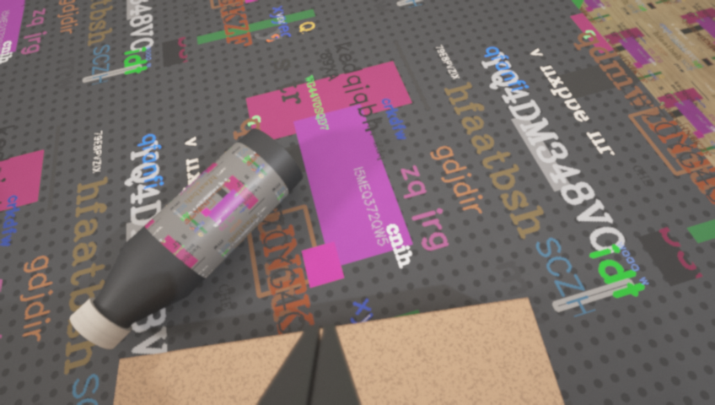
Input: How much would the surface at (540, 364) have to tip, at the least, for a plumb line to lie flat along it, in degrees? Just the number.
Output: 90
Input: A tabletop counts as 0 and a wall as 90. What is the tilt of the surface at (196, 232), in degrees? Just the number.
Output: 34
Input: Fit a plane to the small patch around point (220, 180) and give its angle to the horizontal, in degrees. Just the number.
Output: 3
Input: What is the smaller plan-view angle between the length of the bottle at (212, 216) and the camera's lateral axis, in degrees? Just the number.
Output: 51
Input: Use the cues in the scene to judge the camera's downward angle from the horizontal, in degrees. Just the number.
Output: 63
